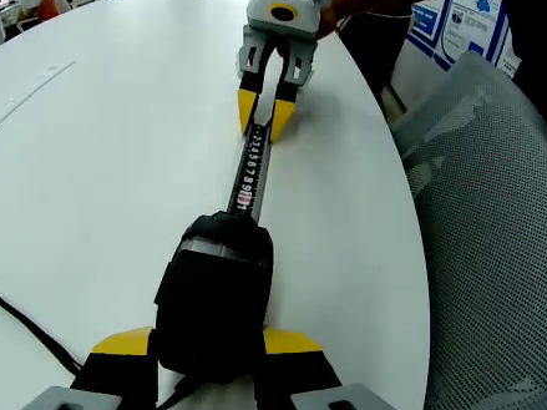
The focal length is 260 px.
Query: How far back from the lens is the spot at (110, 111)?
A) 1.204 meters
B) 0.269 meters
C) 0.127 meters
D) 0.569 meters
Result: B
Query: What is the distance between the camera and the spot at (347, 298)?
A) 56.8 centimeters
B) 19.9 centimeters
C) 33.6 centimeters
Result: B
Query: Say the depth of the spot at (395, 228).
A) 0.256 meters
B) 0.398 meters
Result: A
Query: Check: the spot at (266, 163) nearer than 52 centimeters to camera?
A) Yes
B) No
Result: A
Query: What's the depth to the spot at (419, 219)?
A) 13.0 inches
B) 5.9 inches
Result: A
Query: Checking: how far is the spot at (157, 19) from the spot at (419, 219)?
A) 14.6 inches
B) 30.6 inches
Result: B
